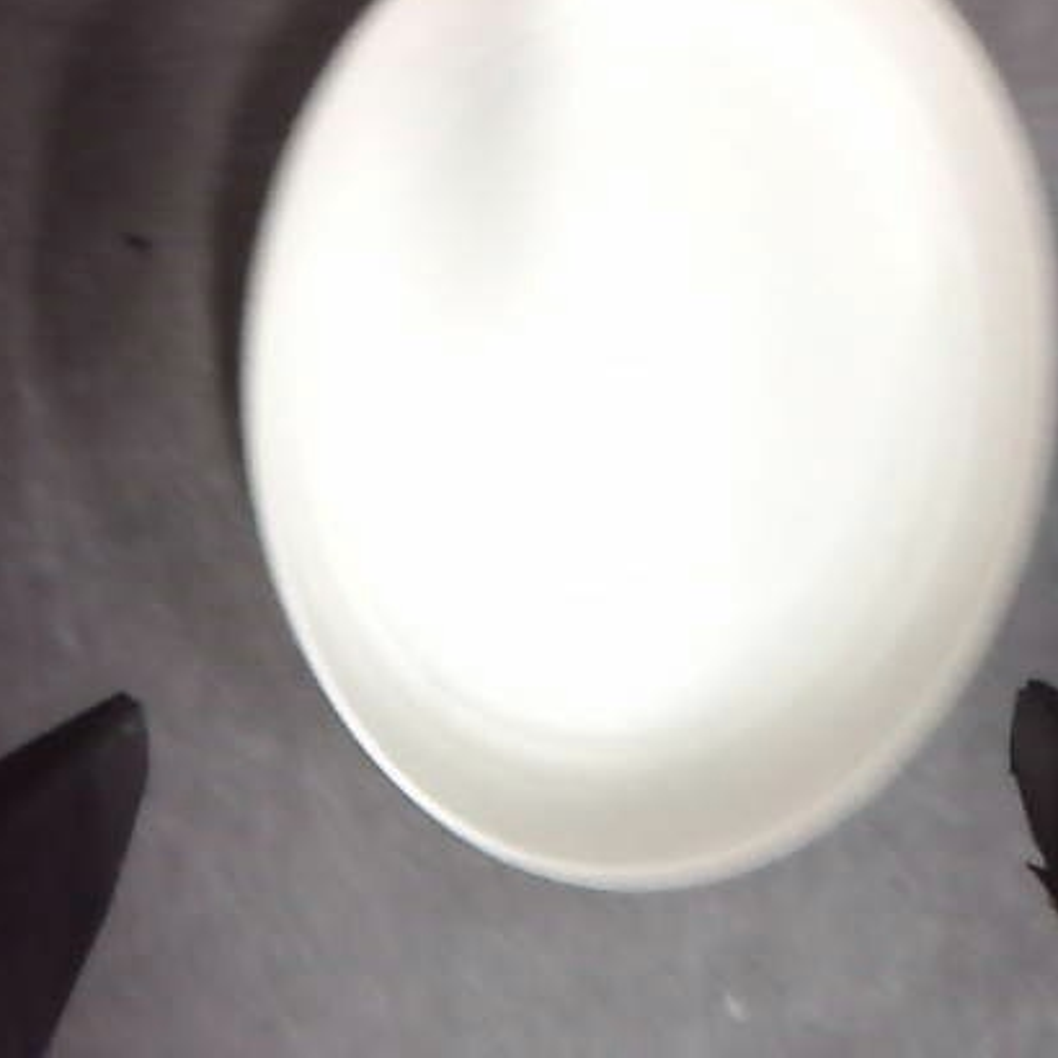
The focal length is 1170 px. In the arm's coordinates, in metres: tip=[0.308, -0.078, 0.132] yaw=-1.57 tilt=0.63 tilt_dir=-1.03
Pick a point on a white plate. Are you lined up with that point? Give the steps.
White plate: pixel (654, 347)
Going straight down, the gripper lands at: (303, 587)
Error right in the picture: about 0.087 m
Error up in the picture: about 0.043 m
Picture right, in the arm's axes = (cos(yaw), sin(yaw)) = (cos(-1.57), sin(-1.57)) = (0.001, -1.000)
Picture up, in the arm's axes = (-sin(yaw), cos(yaw)) = (1.000, 0.001)
Move = error right * picture right + error up * picture up = 0.087 * (0.001, -1.000) + 0.043 * (1.000, 0.001) = (0.043, -0.087) m
Goal = tip + move = (0.308, -0.078) + (0.043, -0.087) = (0.351, -0.165) m
Distance to move = sqrt(0.043^2 + (-0.087)^2) = 0.097 m
Lined up (within 0.02 m)? 0.097 >= 0.02, so no
